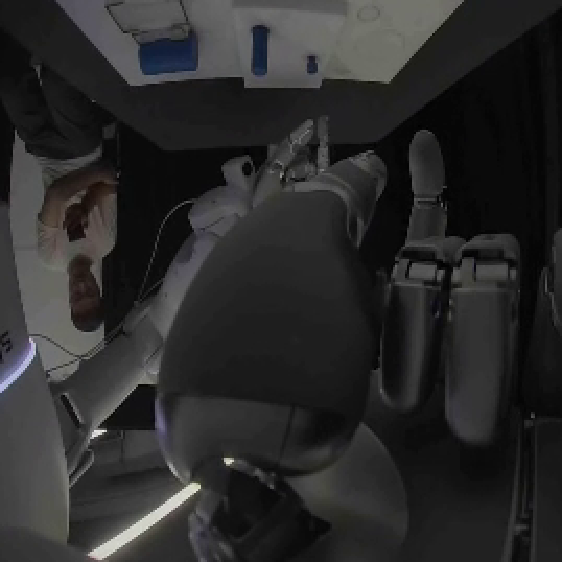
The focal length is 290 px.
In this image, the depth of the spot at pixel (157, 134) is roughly 21 inches.
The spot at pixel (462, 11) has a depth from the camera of 7 inches.
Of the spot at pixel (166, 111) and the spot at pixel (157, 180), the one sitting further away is the spot at pixel (157, 180).
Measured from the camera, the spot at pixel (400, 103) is 16 inches away.
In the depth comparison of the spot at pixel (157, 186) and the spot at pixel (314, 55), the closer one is the spot at pixel (314, 55).
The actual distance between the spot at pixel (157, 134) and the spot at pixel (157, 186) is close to 31 inches.
